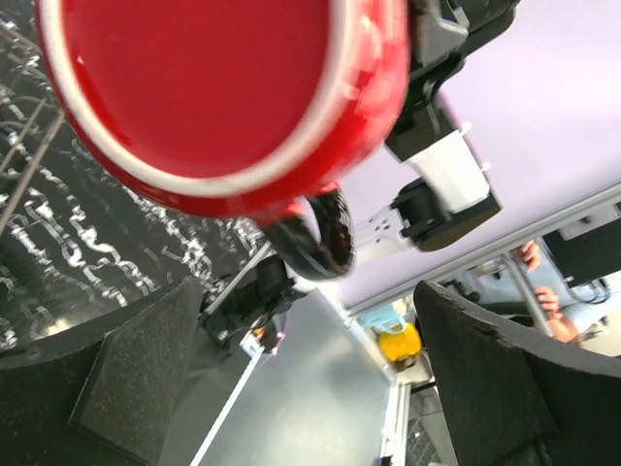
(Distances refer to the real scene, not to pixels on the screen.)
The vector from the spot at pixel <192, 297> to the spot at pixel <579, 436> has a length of 11.6 centimetres.
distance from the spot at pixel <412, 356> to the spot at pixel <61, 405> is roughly 106.4 centimetres
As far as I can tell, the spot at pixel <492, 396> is 8.7 centimetres from the camera.
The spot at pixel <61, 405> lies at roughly 6.5 centimetres from the camera.
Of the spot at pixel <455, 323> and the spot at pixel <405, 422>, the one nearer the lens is the spot at pixel <455, 323>.
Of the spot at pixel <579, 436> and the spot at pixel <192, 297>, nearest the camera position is the spot at pixel <579, 436>.
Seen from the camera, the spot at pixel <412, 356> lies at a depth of 103.4 centimetres.
